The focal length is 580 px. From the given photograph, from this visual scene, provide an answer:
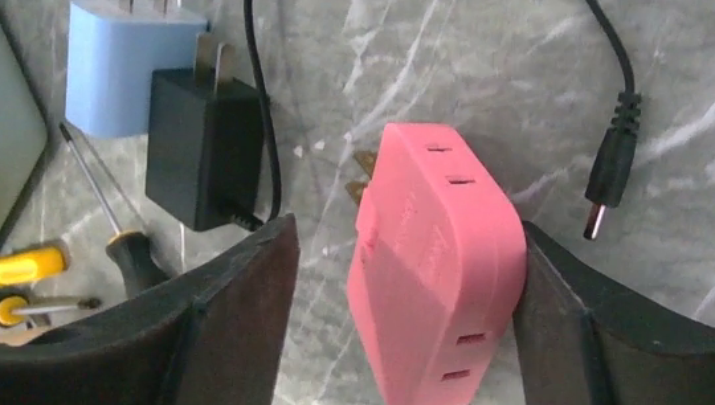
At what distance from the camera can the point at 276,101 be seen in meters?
0.203

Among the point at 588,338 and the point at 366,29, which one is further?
the point at 366,29

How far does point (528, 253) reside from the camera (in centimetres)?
11.8

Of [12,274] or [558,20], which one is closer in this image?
[558,20]

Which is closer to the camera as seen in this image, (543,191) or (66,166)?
(543,191)

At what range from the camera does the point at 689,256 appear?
12.3 cm

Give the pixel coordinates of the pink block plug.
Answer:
(438, 266)

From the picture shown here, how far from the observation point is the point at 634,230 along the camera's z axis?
0.130m

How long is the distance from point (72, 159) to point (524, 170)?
25.7 centimetres

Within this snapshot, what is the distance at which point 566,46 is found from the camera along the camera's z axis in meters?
0.131

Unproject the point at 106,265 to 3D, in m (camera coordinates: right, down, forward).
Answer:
(-0.129, 0.032, 0.317)

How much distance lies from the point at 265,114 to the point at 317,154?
0.023 metres

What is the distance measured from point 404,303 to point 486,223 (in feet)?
0.107

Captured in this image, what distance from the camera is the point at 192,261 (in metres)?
0.261

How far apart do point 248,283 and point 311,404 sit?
133 millimetres

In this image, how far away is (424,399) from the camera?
13.9cm

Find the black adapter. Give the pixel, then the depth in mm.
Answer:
(204, 148), 194 mm

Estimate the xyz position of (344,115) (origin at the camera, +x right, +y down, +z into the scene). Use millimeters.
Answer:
(-4, -28, 183)

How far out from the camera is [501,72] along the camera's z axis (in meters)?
0.144
